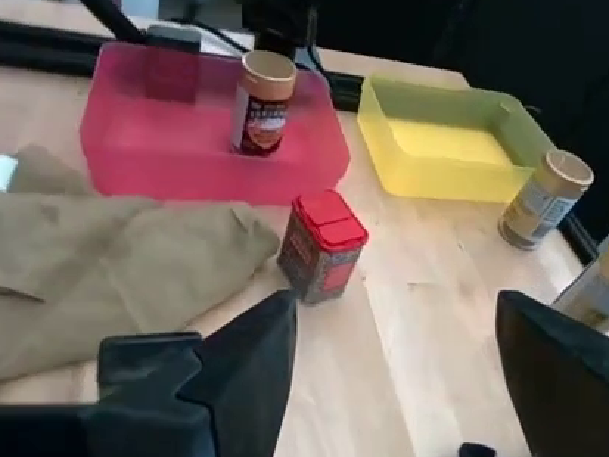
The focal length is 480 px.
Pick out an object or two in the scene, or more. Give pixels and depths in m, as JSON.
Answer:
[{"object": "dark block", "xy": [173, 72], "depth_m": 0.577}, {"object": "cylinder", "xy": [263, 105], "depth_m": 0.500}, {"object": "pink tray", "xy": [208, 140], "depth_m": 0.568}]

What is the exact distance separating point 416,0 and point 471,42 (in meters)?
0.197

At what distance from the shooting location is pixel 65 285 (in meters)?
0.380

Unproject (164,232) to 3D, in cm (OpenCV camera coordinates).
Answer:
(-11.4, 0.3, 40.7)

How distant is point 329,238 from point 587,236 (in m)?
0.392

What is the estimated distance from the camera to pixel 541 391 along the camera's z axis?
0.080 meters

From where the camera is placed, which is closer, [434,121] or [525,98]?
[434,121]

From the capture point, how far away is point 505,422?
1.296 feet

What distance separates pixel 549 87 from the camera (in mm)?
1426

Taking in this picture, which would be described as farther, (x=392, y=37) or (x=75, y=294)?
(x=392, y=37)

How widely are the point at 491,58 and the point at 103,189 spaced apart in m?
1.232

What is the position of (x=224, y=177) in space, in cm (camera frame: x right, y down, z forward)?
(-7.6, -5.0, 47.5)

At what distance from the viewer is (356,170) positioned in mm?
594

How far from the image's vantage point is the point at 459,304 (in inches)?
18.83

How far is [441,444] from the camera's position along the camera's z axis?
0.371 m

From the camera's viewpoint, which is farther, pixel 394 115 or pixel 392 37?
pixel 392 37

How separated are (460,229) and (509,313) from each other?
1.615ft

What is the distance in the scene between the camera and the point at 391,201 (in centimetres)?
56.8
